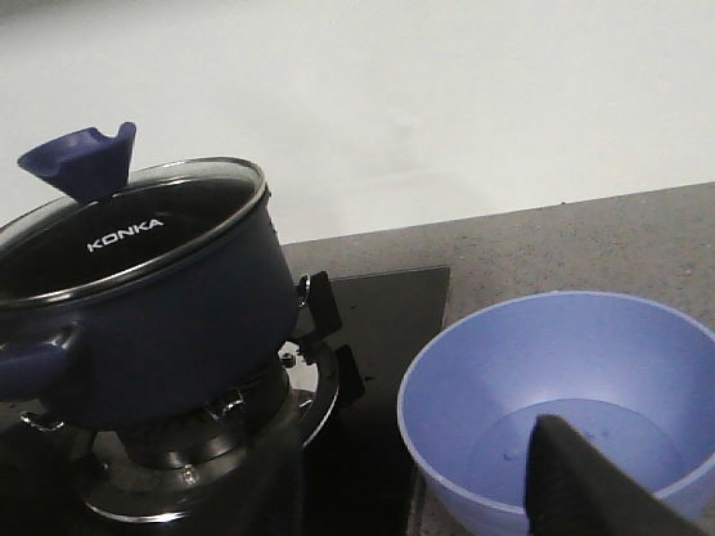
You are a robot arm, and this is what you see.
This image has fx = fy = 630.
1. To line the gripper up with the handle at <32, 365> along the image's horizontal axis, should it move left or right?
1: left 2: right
1: left
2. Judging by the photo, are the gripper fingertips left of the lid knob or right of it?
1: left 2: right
2: right
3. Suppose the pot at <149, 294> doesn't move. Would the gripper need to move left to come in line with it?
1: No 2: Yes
2: Yes
